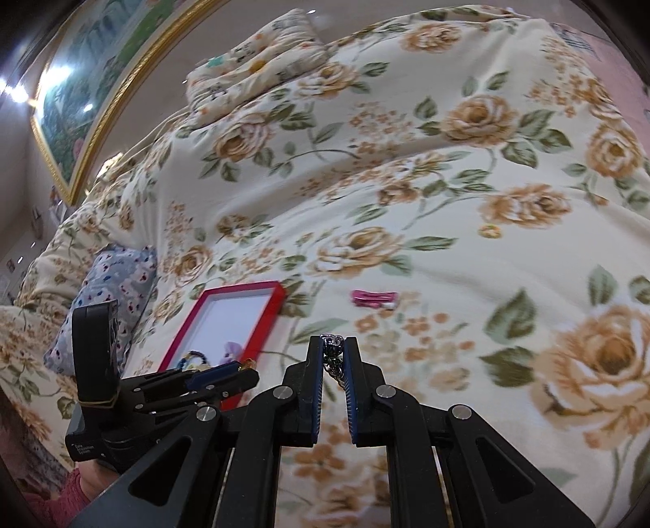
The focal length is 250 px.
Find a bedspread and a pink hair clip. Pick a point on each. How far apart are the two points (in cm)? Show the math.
Bedspread: at (457, 163), depth ≈ 41.5 cm
Pink hair clip: at (384, 299), depth ≈ 28.5 cm
Gap across the image ≈ 31.7 cm
Depth gap = 41.5 - 28.5 = 13.0 cm
Total distance = sqrt(gap across the image^2 + depth gap^2) = sqrt(31.7^2 + 13.0^2) = 34.3 cm
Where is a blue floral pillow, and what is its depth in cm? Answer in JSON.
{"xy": [122, 273], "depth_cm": 65.7}
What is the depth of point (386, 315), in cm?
27.7
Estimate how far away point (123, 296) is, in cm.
63.3
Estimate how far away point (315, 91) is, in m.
0.471
